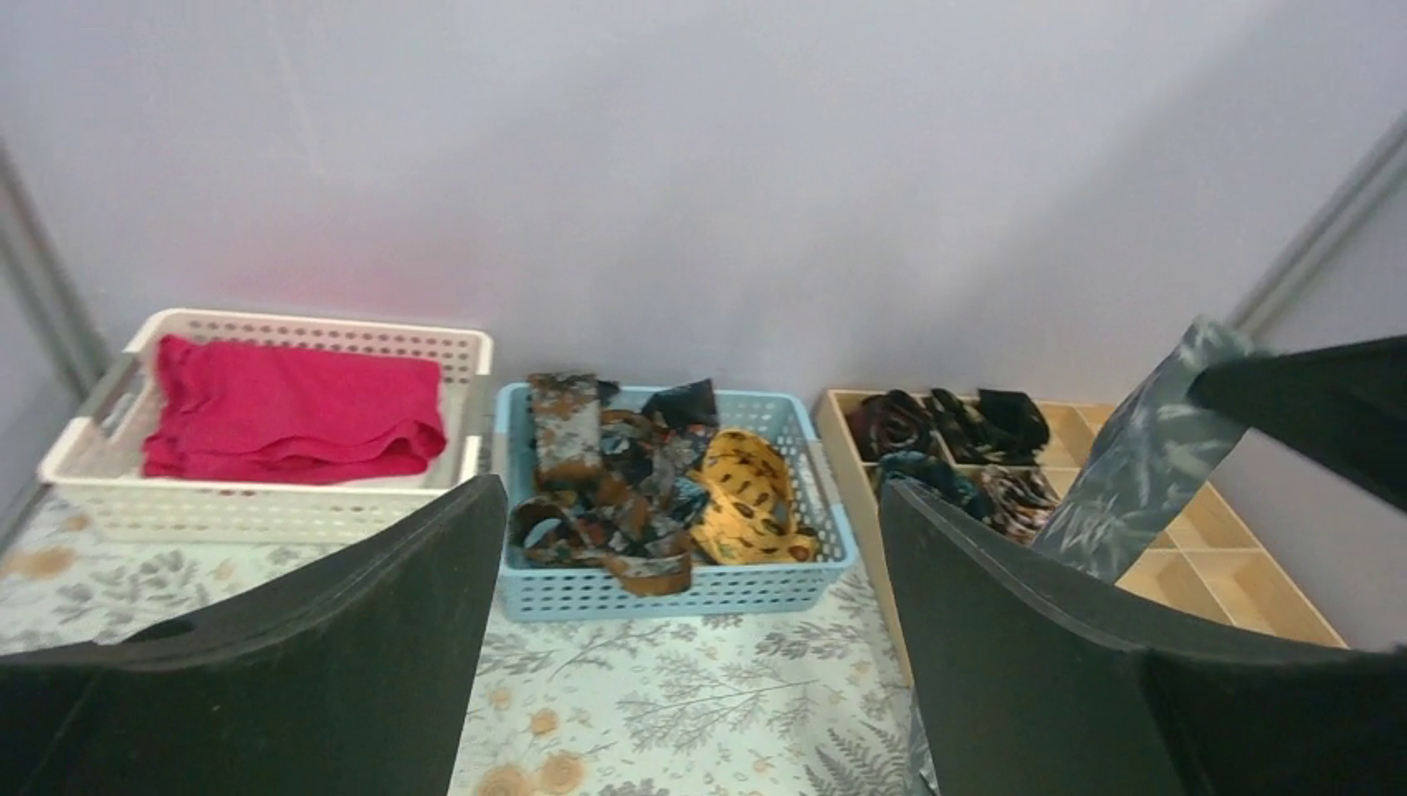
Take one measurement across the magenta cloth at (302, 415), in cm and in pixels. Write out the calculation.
Actual size ≈ 23.2 cm
Edge pixels: (166, 405), (442, 427)
Size in the image = √((442 - 166)² + (427 - 405)²) = 277 px
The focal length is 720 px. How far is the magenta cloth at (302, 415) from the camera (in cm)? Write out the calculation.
Distance from the camera = focal length · actual size / size in the image = 720 · 23.2 / 277 = 60.3 cm
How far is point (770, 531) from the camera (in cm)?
67.0
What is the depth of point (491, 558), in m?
0.14
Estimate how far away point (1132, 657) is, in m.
0.06
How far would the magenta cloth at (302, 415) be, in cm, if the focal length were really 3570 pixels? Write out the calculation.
Distance from the camera = focal length · actual size / size in the image = 3570 · 23.2 / 277 = 299.0 cm
